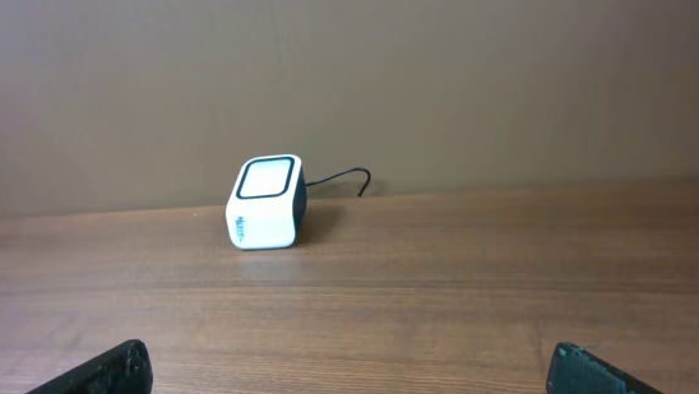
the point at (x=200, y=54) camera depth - 612 millimetres.
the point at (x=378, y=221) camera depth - 558 millimetres.
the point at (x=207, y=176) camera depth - 697 millimetres.
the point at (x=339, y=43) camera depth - 574 millimetres.
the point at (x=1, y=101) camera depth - 701 millimetres.
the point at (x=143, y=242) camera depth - 600 millimetres.
